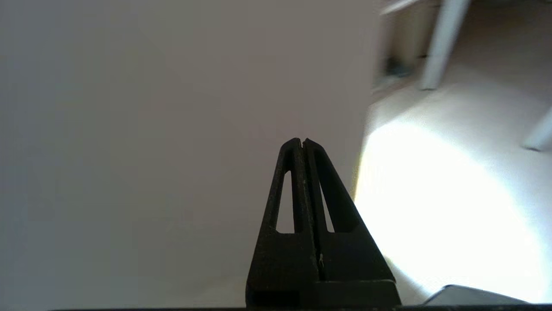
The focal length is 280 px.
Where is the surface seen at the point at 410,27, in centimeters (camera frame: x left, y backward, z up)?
(-54.2, -112.6, 54.2)

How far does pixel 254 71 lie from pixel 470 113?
3.813ft

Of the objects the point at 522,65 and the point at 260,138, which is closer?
the point at 260,138

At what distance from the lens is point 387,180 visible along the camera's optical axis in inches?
41.05

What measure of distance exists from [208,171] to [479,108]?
1214 millimetres

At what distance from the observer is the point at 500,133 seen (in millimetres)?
1081

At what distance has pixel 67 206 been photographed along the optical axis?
43.9cm

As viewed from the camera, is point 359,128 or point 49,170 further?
point 359,128

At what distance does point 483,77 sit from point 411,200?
757 mm

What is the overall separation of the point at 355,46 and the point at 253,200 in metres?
0.35

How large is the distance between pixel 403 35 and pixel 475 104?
42.1cm

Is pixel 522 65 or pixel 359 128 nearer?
pixel 359 128

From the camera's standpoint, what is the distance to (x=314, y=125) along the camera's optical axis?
48.0 centimetres

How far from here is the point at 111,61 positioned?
300 millimetres

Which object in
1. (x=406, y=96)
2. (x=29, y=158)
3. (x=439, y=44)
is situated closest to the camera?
(x=29, y=158)

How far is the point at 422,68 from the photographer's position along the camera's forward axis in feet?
4.45

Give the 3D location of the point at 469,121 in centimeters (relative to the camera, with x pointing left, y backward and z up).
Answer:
(-79.1, -114.0, 16.8)

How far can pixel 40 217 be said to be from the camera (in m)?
0.44

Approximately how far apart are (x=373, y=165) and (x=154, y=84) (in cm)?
92.3

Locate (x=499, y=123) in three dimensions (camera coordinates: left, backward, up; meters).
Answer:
(-0.889, -1.110, 0.155)

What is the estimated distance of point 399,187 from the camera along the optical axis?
102.0 centimetres

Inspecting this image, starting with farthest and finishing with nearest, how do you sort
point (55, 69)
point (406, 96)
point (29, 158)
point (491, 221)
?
point (406, 96) → point (491, 221) → point (29, 158) → point (55, 69)

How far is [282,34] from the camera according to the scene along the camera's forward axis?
33.8cm
